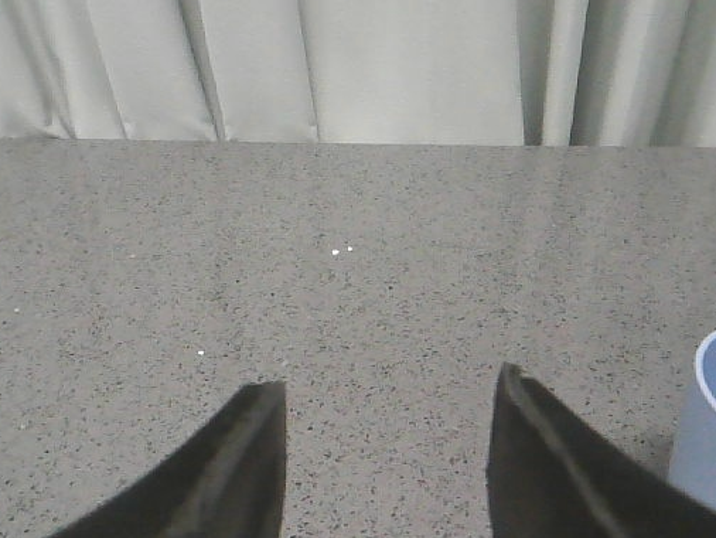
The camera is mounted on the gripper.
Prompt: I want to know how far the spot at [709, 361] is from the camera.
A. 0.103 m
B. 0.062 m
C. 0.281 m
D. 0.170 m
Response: C

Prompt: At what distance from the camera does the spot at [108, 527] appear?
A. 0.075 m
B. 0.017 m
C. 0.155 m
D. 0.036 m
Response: A

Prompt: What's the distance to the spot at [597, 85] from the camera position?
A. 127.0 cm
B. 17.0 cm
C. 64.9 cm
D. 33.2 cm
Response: C

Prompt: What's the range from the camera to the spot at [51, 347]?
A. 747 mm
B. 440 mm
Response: B

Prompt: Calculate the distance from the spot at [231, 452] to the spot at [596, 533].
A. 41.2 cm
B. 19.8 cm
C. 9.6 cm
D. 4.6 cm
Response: D

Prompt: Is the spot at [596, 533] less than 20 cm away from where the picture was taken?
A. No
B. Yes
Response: B

